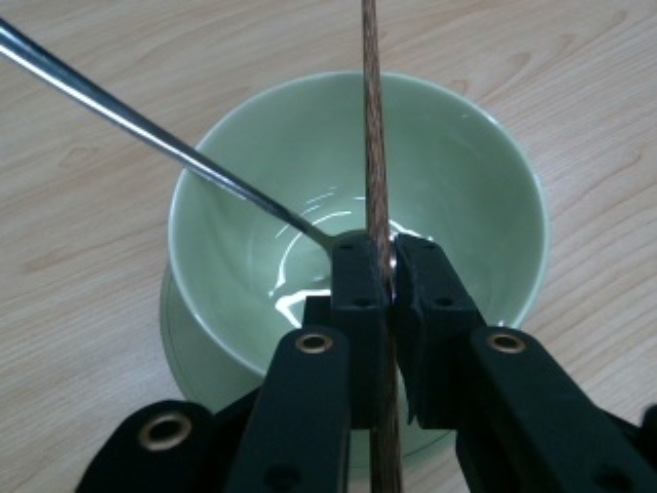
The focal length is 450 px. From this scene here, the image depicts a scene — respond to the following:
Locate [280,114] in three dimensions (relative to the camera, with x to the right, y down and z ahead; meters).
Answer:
(-0.019, -0.051, 0.173)

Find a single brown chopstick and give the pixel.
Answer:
(374, 132)

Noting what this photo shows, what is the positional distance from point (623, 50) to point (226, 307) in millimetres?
291

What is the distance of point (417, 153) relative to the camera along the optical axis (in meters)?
0.183

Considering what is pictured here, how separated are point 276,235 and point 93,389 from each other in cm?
9.9

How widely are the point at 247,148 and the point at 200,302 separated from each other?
0.067 metres

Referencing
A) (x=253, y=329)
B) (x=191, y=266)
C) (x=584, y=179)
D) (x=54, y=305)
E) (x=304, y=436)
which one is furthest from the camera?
(x=584, y=179)

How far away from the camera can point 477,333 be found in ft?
0.245

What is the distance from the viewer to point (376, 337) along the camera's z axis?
0.080 metres

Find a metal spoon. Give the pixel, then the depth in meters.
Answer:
(128, 118), 0.141 meters

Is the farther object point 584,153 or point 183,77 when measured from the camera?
point 183,77

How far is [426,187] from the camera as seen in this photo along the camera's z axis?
7.47 inches

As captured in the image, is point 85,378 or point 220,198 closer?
point 220,198

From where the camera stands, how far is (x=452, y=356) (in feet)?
0.261

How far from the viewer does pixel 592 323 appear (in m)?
0.192

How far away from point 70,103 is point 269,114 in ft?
0.543

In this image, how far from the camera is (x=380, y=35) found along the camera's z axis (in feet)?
0.945

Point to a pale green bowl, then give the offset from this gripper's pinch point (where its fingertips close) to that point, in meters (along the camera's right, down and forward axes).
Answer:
[477,163], offset (0.044, -0.039, 0.053)

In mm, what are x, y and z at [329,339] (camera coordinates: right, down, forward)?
(0, 15, 74)

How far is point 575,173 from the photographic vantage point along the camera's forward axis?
232 mm
